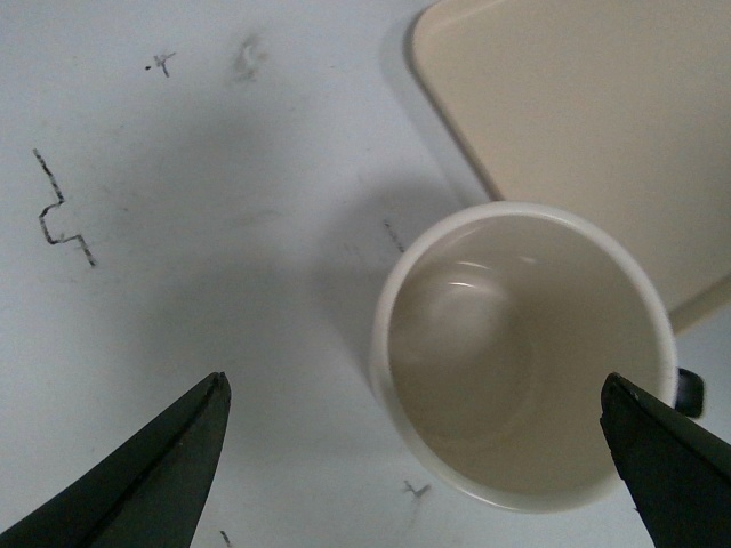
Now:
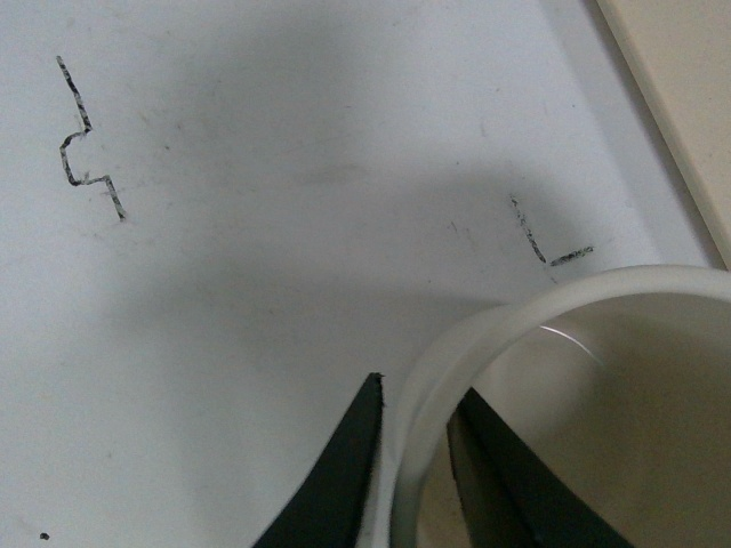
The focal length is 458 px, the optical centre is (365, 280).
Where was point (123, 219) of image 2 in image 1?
[94, 266]
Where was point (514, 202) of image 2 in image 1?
[387, 225]
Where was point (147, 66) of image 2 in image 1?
[107, 152]
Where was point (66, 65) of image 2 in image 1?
[42, 155]
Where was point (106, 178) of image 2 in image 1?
[78, 236]
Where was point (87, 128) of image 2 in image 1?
[61, 200]
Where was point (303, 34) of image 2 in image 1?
[224, 121]
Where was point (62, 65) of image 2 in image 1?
[38, 156]
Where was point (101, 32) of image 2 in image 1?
[68, 129]
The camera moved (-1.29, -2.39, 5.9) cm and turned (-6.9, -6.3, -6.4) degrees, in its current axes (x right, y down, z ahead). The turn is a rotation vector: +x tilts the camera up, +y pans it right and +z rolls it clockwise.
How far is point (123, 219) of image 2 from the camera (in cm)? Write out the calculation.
In image 1: (94, 266)
Lens distortion: small
Corrected for the turn = (94, 266) rotated by (6.9, 6.3, 6.4) degrees = (161, 186)
Disparity in x = 161 - 123 = 38 px
Pixels from centre = 161 - 365 = -204 px
Depth = (focal length · move right - pixels from centre · move ahead) / disparity = (458 · (-1.29) - (-204) · 5.9) / 38 = (-590.82 - (-1203.6)) / 38 = 612.78 / 38 = 16.1 cm
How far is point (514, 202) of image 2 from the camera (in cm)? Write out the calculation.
In image 1: (387, 225)
Lens distortion: small
Corrected for the turn = (387, 225) rotated by (6.9, 6.3, 6.4) degrees = (448, 173)
Disparity in x = 448 - 514 = -66 px
Pixels from centre = 448 - 365 = 83 px
Depth = (focal length · move right - pixels from centre · move ahead) / disparity = (458 · (-1.29) - 83 · 5.9) / (-66) = (-590.82 - 489.7) / (-66) = -1080.52 / (-66) = 16.4 cm
